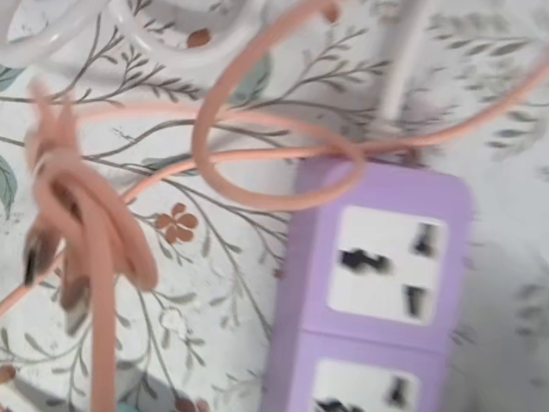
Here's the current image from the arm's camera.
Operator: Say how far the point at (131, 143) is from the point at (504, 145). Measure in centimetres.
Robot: approximately 13.6 cm
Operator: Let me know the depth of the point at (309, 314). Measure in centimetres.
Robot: approximately 18.7 cm
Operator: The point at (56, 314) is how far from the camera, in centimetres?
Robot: approximately 20.3 cm
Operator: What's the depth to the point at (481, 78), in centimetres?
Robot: approximately 21.7 cm
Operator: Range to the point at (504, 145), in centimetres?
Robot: approximately 22.3 cm
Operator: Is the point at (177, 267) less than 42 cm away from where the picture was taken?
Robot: yep
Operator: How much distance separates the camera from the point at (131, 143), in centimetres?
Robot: approximately 19.7 cm
